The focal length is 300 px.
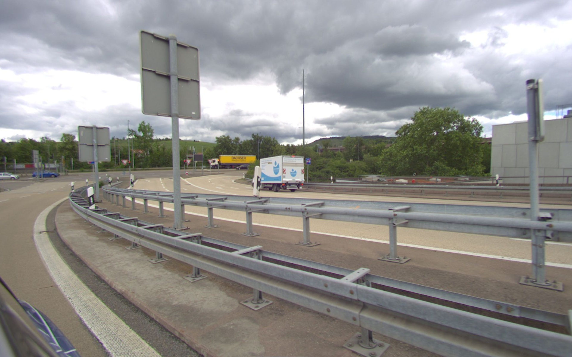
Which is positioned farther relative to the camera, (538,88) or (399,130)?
(399,130)

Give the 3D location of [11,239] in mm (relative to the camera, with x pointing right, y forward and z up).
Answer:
(-7116, 7834, -1582)

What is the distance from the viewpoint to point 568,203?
12623mm

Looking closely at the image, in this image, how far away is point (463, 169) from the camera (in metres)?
51.6

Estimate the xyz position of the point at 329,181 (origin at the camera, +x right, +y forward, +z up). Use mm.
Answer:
(11431, 70125, -838)

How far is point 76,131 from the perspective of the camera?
13.5 meters

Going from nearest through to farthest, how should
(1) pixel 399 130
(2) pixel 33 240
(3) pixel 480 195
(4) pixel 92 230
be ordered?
(2) pixel 33 240
(4) pixel 92 230
(3) pixel 480 195
(1) pixel 399 130

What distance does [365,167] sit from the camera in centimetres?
7717

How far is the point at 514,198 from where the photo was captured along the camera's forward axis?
14696mm

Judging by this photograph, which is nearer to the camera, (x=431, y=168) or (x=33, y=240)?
(x=33, y=240)

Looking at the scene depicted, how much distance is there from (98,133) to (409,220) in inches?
588

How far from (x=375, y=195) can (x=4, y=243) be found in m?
18.3

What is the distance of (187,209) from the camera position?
11230 mm

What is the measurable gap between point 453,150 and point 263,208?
55.6m

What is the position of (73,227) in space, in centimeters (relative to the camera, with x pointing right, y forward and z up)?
(-630, 901, -148)

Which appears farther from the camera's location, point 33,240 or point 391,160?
point 391,160

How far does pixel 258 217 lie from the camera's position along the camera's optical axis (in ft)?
27.9

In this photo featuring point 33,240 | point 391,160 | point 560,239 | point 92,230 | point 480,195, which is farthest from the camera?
point 391,160

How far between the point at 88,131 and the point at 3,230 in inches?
234

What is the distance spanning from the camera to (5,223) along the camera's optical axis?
34.8 ft

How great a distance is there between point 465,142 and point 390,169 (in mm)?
12594

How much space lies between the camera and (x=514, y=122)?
187ft

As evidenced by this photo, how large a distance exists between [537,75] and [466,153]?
207ft
